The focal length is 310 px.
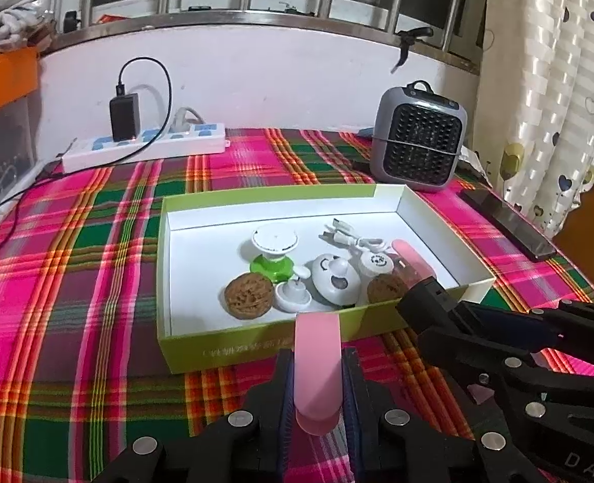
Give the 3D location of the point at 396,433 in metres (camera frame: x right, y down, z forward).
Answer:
(0.025, 0.047, 0.065)

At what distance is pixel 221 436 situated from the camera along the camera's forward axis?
6.7cm

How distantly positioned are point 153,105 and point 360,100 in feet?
1.259

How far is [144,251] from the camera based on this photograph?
24.5cm

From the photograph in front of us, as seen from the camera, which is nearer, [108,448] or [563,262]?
[108,448]

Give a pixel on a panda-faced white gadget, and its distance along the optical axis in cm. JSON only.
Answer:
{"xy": [334, 280], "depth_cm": 21.1}

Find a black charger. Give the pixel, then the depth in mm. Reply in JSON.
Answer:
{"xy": [125, 117], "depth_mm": 380}

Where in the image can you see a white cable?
[357,236]

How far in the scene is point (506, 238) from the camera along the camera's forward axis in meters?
0.342

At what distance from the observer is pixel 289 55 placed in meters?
0.487

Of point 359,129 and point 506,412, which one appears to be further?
point 359,129

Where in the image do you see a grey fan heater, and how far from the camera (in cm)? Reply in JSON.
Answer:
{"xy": [417, 136], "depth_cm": 35.7}

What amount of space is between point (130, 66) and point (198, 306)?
460 mm

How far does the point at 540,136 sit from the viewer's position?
2.080ft

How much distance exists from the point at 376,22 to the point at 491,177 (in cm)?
40.4

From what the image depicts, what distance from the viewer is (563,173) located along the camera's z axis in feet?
2.159

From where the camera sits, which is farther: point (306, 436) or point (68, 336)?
point (68, 336)

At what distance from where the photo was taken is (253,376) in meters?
0.168

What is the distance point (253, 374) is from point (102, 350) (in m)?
0.103

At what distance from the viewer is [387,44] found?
1.671 feet

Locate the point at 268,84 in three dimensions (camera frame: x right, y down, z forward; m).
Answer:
(-0.052, -0.281, 0.509)
